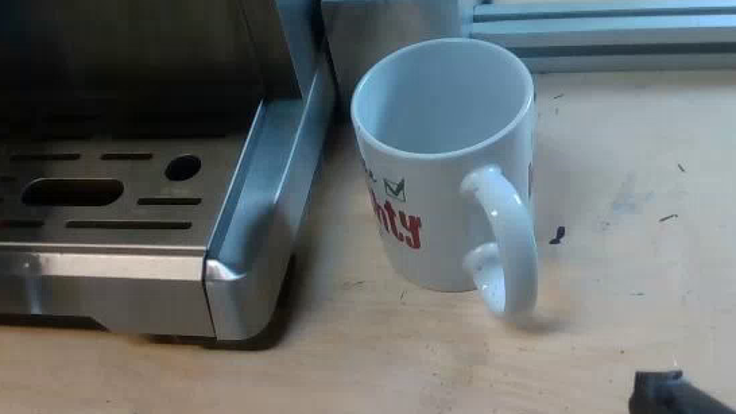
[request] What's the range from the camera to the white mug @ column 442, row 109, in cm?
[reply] About 41.5 centimeters from the camera.
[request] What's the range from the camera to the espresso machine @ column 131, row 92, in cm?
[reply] About 46.5 centimeters from the camera.
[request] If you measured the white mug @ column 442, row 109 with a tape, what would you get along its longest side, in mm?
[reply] Looks like 121 millimeters.
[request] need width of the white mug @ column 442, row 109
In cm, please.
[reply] About 7.6 centimeters.
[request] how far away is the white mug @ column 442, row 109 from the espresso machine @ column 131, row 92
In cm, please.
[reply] They're about 17.9 centimeters apart.
